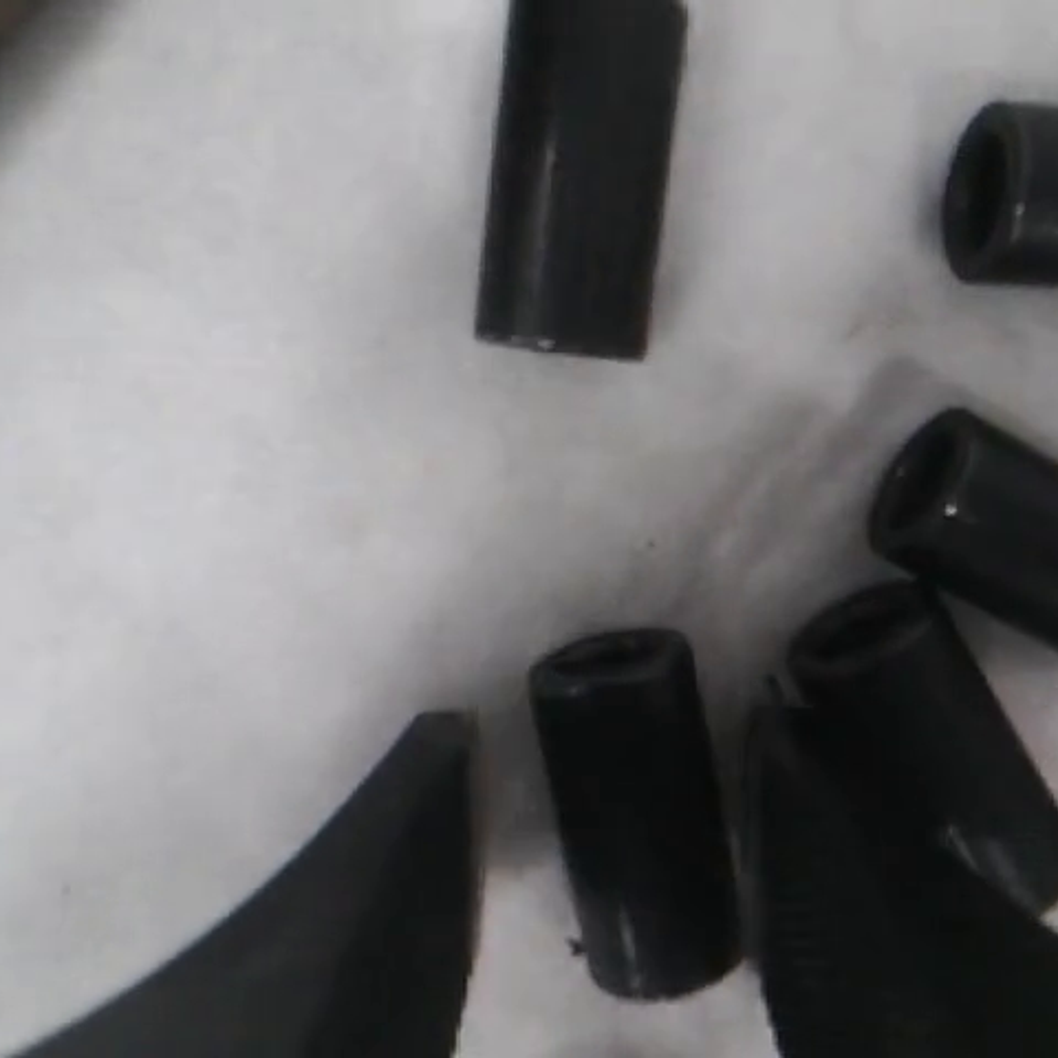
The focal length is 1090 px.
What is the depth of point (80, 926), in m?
0.123
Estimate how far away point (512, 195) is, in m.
0.106
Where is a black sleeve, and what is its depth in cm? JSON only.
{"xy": [633, 805], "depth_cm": 11.3}
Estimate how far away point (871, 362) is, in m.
0.127
